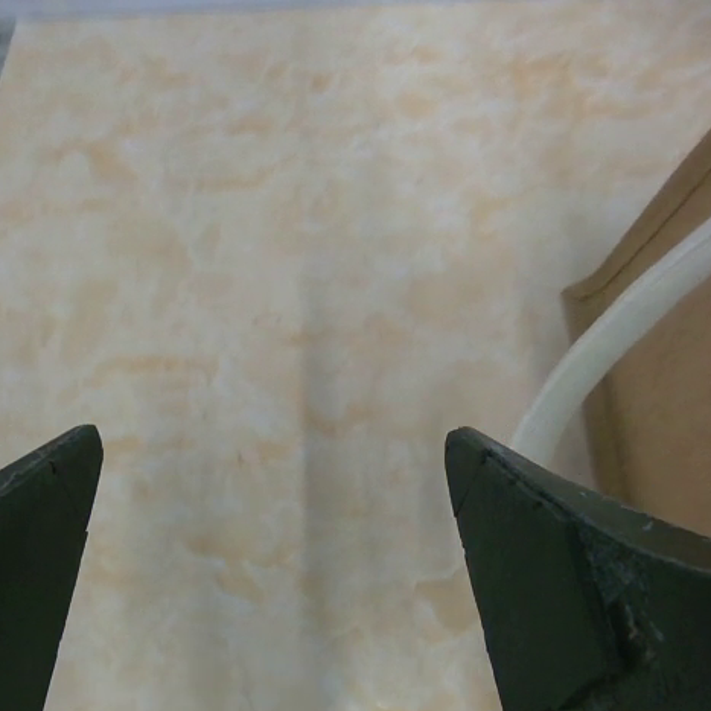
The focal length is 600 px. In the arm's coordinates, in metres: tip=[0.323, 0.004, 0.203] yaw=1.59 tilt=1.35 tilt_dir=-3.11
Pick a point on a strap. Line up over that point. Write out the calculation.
Strap: at (628, 343)
Where the gripper would land: (303, 563)
Offset right in the picture: about 0.101 m
Offset up in the picture: about 0.031 m
Picture right, in the arm's axes = (cos(yaw), sin(yaw)) = (cos(1.59), sin(1.59)) = (-0.019, 1.000)
Picture up, in the arm's axes = (-sin(yaw), cos(yaw)) = (-1.000, -0.019)
Move = offset right * picture right + offset up * picture up = 0.101 * (-0.019, 1.000) + 0.031 * (-1.000, -0.019) = (-0.033, 0.100) m
Goal = tip + move = (0.323, 0.004) + (-0.033, 0.100) = (0.290, 0.104) m
Length of the move = sqrt((-0.033)^2 + 0.100^2) = 0.105 m
Lined up to begin with (within 0.02 m)? 0.105 >= 0.02, so no
